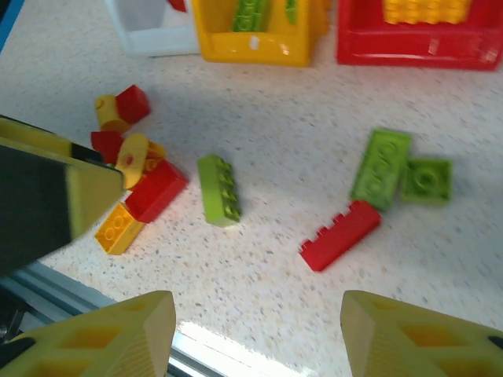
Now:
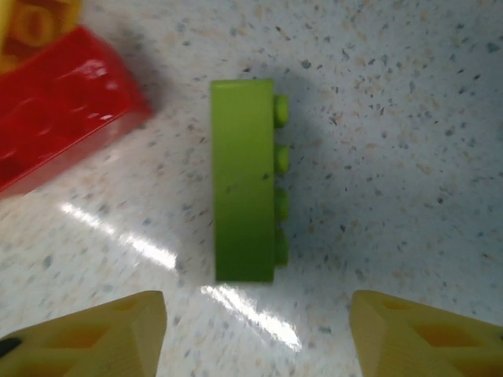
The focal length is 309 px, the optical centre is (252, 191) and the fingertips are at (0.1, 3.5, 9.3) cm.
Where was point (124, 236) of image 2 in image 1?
[183, 233]
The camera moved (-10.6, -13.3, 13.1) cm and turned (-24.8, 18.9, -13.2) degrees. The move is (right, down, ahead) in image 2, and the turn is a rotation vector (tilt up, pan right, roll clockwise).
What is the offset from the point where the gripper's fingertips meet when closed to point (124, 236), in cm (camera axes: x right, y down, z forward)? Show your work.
Same point in image 1: (183, 233)
Lens distortion: small
With the camera's turn undone = (183, 233) rotated by (24.8, -18.9, 13.2) degrees = (62, 57)
Shift in y = 57 - 236 = -179 px
Pixels from centre = 57 - 191 = -134 px
Depth = (focal length * move down - pixels from centre * move ahead) / shift = (309 * (-13.3) - (-134) * 13.1) / (-179) = (-4109.7 - (-1755.4)) / (-179) = -2354.3 / (-179) = 13.2 cm
Right of the camera = (x - centre x) * depth / focal length = (124 - 252) * 13.2 / 309 = -5.5 cm
Down from the camera = (y - centre y) * depth / focal length = (236 - 191) * 13.2 / 309 = 1.9 cm
Offset = (right, down, depth) - fingertips = (-5.5, 1.9, 13.2) - (0.1, 3.5, 9.3) = (-5.6, -1.6, 3.9) cm
Between the fingers? no
